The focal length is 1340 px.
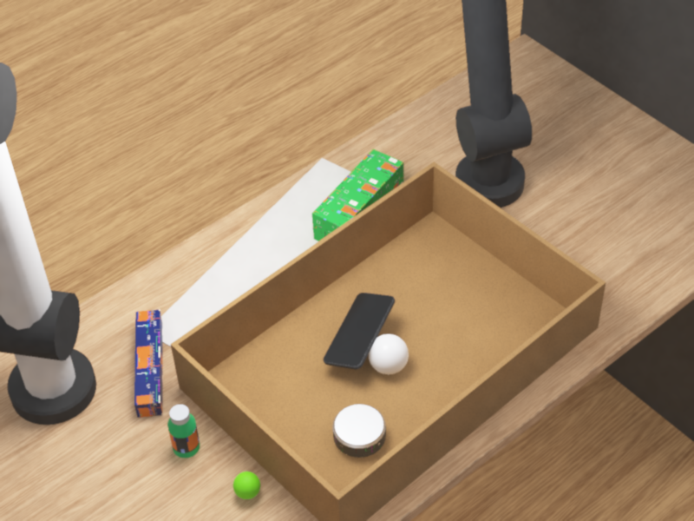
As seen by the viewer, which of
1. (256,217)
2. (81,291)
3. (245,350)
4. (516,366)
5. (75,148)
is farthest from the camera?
(75,148)

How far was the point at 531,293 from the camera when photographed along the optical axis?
92.88 inches

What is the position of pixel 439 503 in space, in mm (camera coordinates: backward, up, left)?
(-3041, -549, -209)

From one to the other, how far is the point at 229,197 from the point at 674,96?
4.867 ft

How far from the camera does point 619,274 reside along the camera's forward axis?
93.97 inches

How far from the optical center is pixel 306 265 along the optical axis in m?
2.297

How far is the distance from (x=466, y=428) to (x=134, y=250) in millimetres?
1651

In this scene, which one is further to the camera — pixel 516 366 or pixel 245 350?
pixel 245 350

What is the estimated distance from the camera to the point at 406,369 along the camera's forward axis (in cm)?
225.7

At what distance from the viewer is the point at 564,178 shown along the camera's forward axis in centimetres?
255.1

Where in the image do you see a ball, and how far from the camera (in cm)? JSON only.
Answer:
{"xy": [246, 485], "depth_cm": 207.1}

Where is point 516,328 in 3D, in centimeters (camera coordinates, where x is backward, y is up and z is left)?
(-230.8, -11.7, -29.2)

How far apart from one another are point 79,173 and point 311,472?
2.009 metres

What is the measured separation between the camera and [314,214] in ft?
7.898

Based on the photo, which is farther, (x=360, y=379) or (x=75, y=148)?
(x=75, y=148)

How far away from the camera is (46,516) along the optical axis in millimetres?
2091

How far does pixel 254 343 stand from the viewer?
2303mm

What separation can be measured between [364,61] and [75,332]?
2118mm
